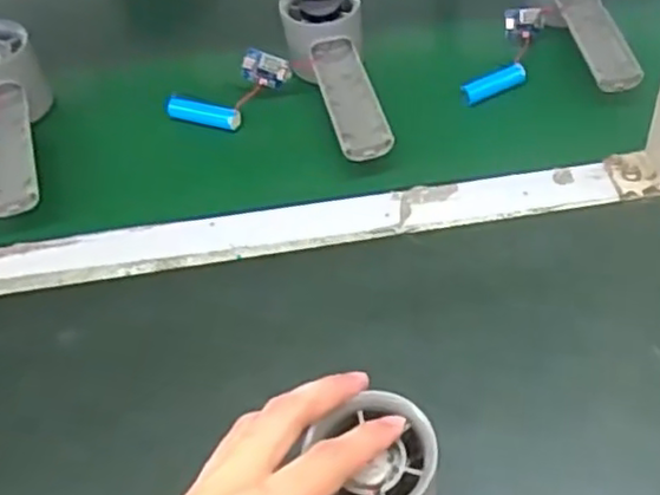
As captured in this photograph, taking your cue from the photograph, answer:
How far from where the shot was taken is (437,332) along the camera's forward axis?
1.430ft

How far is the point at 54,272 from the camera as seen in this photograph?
1.590 feet

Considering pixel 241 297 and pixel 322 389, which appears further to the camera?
pixel 241 297

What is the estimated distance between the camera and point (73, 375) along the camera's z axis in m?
0.45

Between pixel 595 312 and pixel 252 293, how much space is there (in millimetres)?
198

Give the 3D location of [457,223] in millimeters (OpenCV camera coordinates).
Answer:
(79, -14, 480)

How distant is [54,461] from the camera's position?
1.425 feet

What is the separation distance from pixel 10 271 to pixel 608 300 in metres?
0.35

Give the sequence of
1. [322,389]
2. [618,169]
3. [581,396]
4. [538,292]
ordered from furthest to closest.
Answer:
[618,169] → [538,292] → [581,396] → [322,389]

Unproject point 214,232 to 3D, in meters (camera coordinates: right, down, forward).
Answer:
(-0.071, -0.010, 0.503)

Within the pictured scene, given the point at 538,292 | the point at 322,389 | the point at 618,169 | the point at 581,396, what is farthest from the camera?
the point at 618,169

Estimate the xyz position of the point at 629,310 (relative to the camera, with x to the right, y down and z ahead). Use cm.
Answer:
(16.8, 3.6, 42.3)

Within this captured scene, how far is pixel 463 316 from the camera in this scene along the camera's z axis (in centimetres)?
44.2

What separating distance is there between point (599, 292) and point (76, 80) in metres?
1.15

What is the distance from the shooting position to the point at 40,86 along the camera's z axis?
576 mm

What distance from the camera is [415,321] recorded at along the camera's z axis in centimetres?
44.2

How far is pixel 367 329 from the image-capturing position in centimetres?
44.2

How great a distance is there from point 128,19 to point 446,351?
116.0 cm

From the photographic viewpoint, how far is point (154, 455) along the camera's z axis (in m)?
0.44

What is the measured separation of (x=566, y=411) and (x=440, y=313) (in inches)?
3.52

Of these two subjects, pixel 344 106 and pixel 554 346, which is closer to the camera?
pixel 554 346

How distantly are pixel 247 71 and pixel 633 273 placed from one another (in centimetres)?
29.7

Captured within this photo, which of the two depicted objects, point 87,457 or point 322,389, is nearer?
point 322,389
